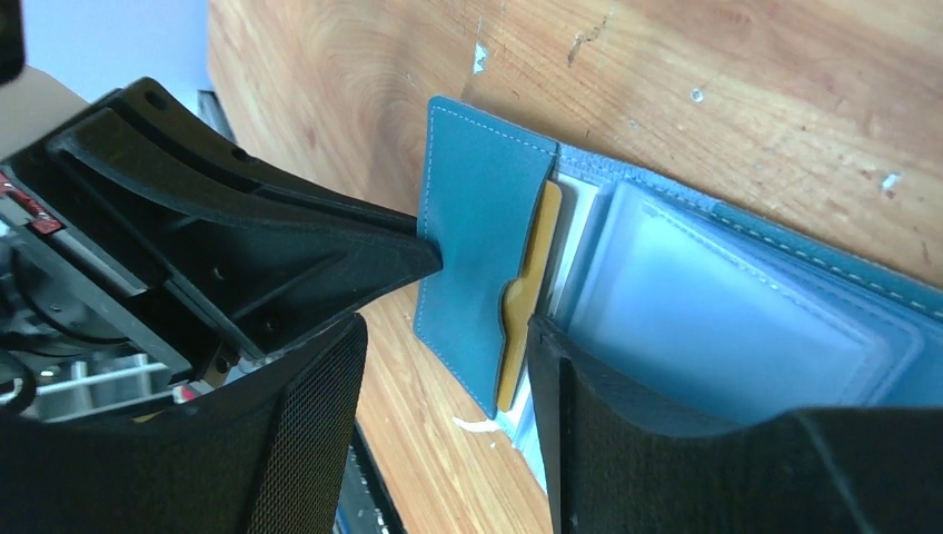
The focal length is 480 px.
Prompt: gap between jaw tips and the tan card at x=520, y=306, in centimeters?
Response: 2.4

